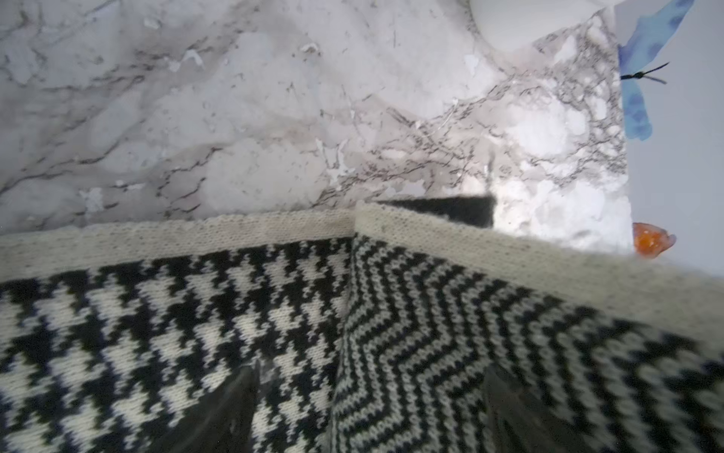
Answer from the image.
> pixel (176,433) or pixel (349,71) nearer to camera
pixel (176,433)
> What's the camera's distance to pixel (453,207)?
19 centimeters
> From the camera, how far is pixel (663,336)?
7 centimeters
